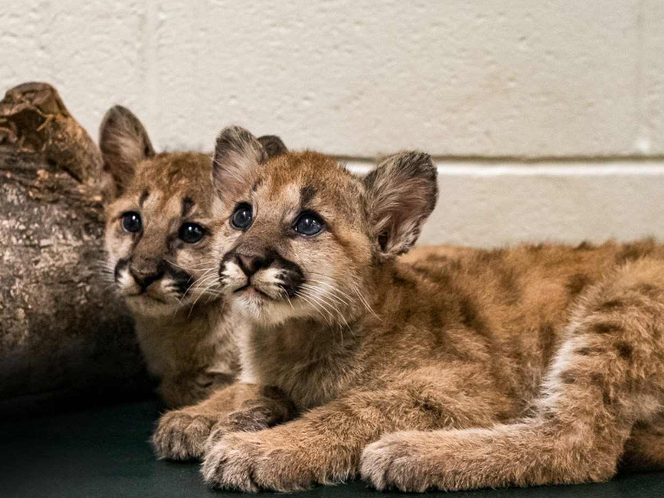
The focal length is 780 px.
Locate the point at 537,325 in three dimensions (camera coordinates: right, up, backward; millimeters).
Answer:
(680, -253, -2586)

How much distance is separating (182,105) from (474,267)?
198 centimetres

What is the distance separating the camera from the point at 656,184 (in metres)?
3.97

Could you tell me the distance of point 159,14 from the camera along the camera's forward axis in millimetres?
4050

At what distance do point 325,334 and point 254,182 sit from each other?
1.77ft

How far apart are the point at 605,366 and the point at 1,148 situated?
7.74 ft

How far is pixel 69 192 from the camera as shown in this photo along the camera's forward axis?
3231 millimetres

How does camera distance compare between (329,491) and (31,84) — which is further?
(31,84)

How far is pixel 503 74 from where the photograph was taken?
12.8 ft

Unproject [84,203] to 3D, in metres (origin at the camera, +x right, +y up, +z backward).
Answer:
(-1.03, 0.19, -3.26)

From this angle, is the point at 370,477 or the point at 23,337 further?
the point at 23,337

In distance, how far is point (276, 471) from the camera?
2124 millimetres

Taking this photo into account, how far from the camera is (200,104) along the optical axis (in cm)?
407

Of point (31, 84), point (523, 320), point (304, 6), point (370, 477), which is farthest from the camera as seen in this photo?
point (304, 6)

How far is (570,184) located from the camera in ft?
13.1

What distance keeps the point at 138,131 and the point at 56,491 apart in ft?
5.01

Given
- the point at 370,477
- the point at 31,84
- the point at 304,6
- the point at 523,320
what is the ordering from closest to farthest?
the point at 370,477, the point at 523,320, the point at 31,84, the point at 304,6

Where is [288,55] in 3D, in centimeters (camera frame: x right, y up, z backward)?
(-22, 98, -398)

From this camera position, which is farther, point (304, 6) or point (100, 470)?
point (304, 6)

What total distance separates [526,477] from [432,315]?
592mm

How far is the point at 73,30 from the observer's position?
413 cm

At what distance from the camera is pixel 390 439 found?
2188 millimetres

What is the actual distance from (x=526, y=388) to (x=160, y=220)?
4.73 feet
